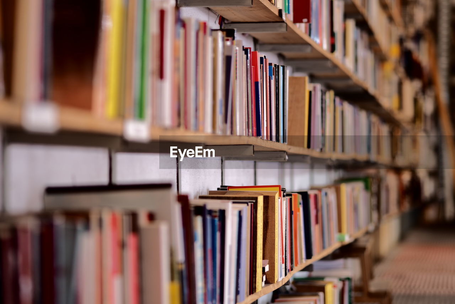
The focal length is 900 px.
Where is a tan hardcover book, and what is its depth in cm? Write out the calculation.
Position in the image: (266, 228)
Edge pixels: (255, 191), (277, 279)
Size in pixels = √((277 − 255)² + (279 − 191)²) = 91 px
Actual size ≈ 23.6 cm
Depth = focal length × actual size ÷ size in pixels = 900 × 23.6 ÷ 91 = 233.4 cm
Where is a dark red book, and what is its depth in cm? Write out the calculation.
Position in the image: (252, 93)
Edge pixels: (250, 47), (254, 136)
Size in pixels = √((254 − 250)² + (136 − 47)²) = 89 px
Actual size ≈ 22.2 cm
Depth = focal length × actual size ÷ size in pixels = 900 × 22.2 ÷ 89 = 224.5 cm
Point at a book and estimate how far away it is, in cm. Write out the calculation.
Position in the image: (256, 234)
Edge pixels: (240, 193), (260, 289)
Size in pixels = √((260 − 240)² + (289 − 193)²) = 98 px
Actual size ≈ 23.9 cm
Depth = focal length × actual size ÷ size in pixels = 900 × 23.9 ÷ 98 = 219.5 cm
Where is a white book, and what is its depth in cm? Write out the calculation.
Position in the image: (218, 81)
Edge pixels: (218, 30), (218, 133)
Size in pixels = 133 − 30 = 103 px
Actual size ≈ 22.6 cm
Depth = focal length × actual size ÷ size in pixels = 900 × 22.6 ÷ 103 = 197.5 cm
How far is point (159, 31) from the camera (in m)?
1.724
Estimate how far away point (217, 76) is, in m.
1.973
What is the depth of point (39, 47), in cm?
149.6
